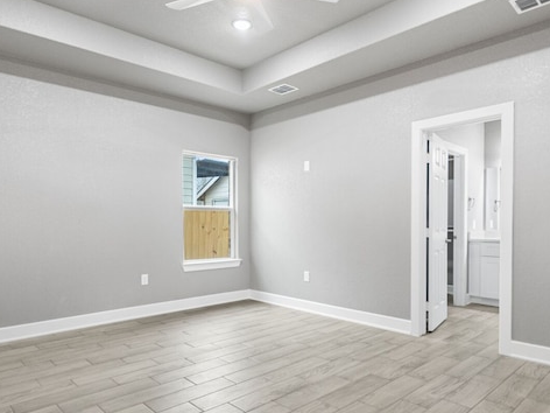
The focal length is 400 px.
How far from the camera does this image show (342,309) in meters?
4.62

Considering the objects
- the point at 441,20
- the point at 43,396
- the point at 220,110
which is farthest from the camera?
the point at 220,110

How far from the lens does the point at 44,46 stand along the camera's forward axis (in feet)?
12.0

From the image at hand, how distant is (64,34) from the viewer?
359cm

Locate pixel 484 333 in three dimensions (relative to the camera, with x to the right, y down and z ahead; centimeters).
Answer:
(215, 130, 404)

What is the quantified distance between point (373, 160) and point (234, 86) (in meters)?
1.93

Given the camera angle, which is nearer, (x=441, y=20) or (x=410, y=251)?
(x=441, y=20)

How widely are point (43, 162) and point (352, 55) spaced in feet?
10.7

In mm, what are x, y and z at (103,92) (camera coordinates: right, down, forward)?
(-1918, -1270, 4497)

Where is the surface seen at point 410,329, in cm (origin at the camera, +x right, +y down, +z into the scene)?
(137, 123, 397)

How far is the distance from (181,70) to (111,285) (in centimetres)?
251

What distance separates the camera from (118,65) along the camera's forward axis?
13.4ft

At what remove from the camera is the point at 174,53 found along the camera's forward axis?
4.34 meters

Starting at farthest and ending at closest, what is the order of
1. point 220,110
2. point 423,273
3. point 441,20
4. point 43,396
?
point 220,110 → point 423,273 → point 441,20 → point 43,396

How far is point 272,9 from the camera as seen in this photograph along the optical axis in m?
3.54

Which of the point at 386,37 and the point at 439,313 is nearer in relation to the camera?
the point at 386,37

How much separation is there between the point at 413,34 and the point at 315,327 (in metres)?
2.99

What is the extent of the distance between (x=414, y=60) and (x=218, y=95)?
7.70 ft

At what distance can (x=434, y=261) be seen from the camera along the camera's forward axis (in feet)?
13.6

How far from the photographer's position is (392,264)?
4.18 m

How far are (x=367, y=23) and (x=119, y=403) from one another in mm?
3574

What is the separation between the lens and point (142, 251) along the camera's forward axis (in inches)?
188

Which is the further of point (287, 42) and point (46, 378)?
point (287, 42)
